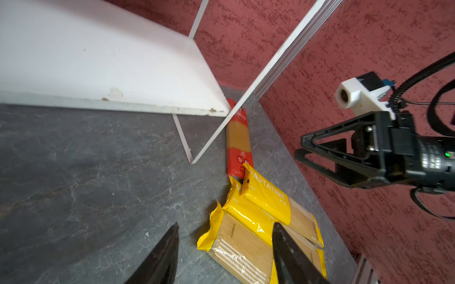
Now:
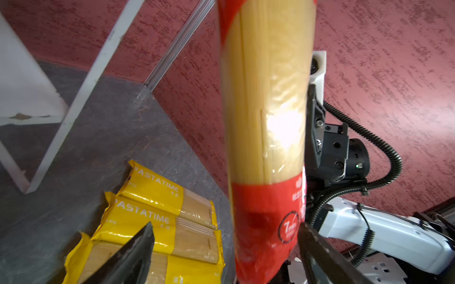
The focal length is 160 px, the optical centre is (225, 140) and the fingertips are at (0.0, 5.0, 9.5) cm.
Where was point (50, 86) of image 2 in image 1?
[221, 92]
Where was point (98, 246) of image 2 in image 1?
[227, 215]
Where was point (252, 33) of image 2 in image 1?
out of view
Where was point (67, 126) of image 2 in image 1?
[227, 119]
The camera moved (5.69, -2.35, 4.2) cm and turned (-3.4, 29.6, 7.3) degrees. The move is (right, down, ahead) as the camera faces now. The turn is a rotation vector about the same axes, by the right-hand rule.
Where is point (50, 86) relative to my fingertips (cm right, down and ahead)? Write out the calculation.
Same point in image 1: (221, 92)
Lens distortion: small
With the camera's turn undone = (221, 92) rotated by (3.4, -29.6, -7.3) degrees = (119, 79)
Shift in x = 119 - 50 = 69 px
Pixels from centre = 119 - 225 = -106 px
Depth = (focal length * move right - pixels from centre * move ahead) / shift = (160 * 5.69 - (-106) * 4.2) / 69 = (910.4 - (-445.2)) / 69 = 1355.6 / 69 = 19.6 cm
Right of the camera ~ -21.6 cm
Down from the camera ~ -6.3 cm
Offset = (right, down, depth) - fingertips = (-21.6, -6.3, 19.6) - (0.0, 5.0, 9.5) = (-21.6, -11.3, 10.1) cm
Between the fingers? no
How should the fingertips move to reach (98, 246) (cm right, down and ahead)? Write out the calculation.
Same point in image 1: (227, 215)
Lens distortion: small
With the camera's turn undone = (227, 215) rotated by (3.4, -29.6, -7.3) degrees = (149, 217)
Shift in x = 149 - 98 = 51 px
Pixels from centre = 149 - 225 = -76 px
Depth = (focal length * move right - pixels from centre * move ahead) / shift = (160 * 5.69 - (-76) * 4.2) / 51 = (910.4 - (-319.2)) / 51 = 1229.6 / 51 = 24.1 cm
Right of the camera ~ -19.2 cm
Down from the camera ~ 15.0 cm
Offset = (right, down, depth) - fingertips = (-19.2, 15.0, 24.1) - (0.0, 5.0, 9.5) = (-19.2, 10.0, 14.6) cm
Between the fingers? no
